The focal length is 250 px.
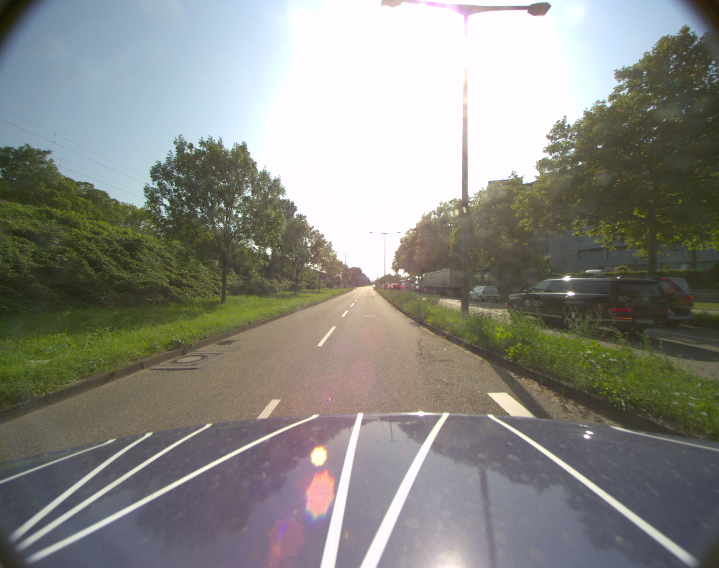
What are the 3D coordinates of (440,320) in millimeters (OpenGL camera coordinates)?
(2477, -1047, -7832)

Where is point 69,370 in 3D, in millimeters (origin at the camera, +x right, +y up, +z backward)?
(-4703, -1357, -4077)

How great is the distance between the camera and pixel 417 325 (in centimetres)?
956

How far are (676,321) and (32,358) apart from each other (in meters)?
13.9

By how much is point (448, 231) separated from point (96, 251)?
38856mm

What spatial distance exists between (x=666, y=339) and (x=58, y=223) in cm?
2875

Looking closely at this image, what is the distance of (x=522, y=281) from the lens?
39416 mm

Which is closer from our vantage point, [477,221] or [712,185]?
[712,185]

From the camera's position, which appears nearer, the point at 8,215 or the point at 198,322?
the point at 198,322

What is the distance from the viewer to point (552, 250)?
6001cm

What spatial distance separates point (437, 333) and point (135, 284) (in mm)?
15404

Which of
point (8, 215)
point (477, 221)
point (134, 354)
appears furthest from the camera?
point (477, 221)

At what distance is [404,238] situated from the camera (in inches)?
2878

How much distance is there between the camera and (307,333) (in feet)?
28.7

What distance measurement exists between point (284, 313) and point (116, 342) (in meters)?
7.41

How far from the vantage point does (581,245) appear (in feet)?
182

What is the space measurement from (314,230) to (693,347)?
93.0ft

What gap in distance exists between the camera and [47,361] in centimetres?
460

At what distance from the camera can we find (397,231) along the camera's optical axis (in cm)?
4202

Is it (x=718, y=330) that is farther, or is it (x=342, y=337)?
(x=718, y=330)

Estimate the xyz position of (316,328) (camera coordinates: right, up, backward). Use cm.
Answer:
(-172, -161, -975)

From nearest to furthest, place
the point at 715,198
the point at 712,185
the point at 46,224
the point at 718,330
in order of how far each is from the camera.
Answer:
the point at 718,330 < the point at 712,185 < the point at 715,198 < the point at 46,224

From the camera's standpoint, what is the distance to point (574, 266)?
170ft
